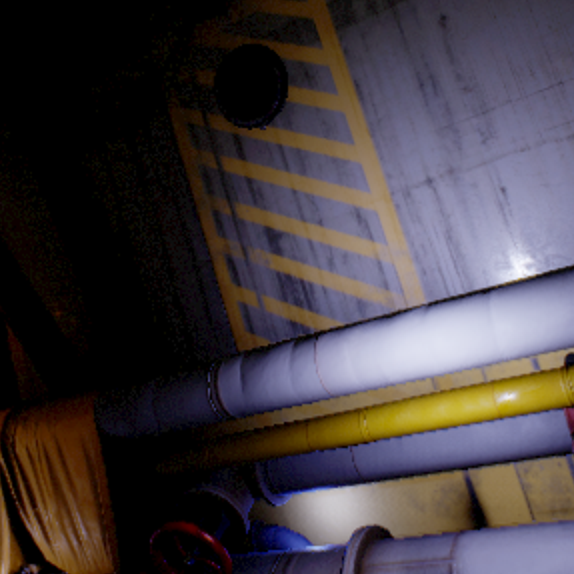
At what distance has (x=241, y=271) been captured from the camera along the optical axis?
21.6 feet

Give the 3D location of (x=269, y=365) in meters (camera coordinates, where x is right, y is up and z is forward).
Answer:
(-0.12, -0.55, 5.19)

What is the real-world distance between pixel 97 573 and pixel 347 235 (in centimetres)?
380

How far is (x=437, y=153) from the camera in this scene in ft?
17.6

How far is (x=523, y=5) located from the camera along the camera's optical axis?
475 cm

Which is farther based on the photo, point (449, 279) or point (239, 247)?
point (239, 247)

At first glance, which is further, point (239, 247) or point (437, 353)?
point (239, 247)

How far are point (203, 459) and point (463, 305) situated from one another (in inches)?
105

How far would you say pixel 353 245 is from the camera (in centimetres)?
593

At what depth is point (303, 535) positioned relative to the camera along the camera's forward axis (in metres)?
6.75

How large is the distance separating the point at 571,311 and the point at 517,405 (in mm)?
784

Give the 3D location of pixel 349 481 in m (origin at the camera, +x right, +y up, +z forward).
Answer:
(0.53, -1.50, 5.62)

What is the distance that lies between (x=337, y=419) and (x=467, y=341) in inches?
51.5

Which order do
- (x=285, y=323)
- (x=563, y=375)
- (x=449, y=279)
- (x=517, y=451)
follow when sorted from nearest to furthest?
(x=563, y=375) < (x=517, y=451) < (x=449, y=279) < (x=285, y=323)

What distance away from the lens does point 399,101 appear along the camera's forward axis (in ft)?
17.8

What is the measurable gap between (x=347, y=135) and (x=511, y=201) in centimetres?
158

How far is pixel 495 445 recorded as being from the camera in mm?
4899

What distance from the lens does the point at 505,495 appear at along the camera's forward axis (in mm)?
5717

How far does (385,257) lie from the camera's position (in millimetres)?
5801

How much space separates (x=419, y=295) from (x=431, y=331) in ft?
4.24

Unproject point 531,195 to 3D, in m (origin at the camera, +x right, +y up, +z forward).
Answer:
(2.00, 0.76, 5.06)

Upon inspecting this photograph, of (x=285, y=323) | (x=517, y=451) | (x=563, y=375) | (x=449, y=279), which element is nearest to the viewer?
(x=563, y=375)

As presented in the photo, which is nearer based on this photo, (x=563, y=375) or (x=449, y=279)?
(x=563, y=375)
